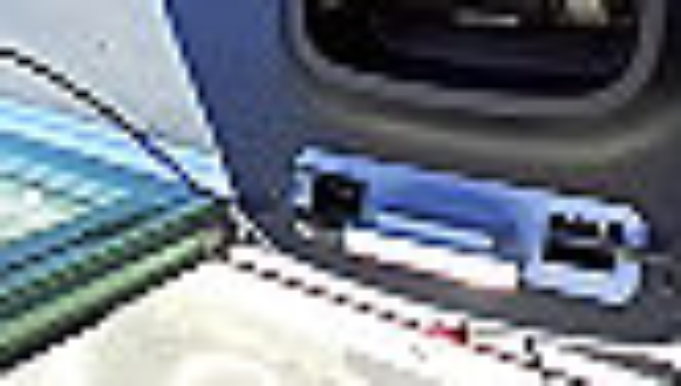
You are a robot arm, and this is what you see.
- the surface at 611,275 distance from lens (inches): 15.9
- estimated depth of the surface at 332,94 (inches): 18.6
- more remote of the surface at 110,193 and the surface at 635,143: surface at 110,193
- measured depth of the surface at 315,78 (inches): 18.4
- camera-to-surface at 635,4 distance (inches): 13.4
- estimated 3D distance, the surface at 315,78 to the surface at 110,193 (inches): 24.8
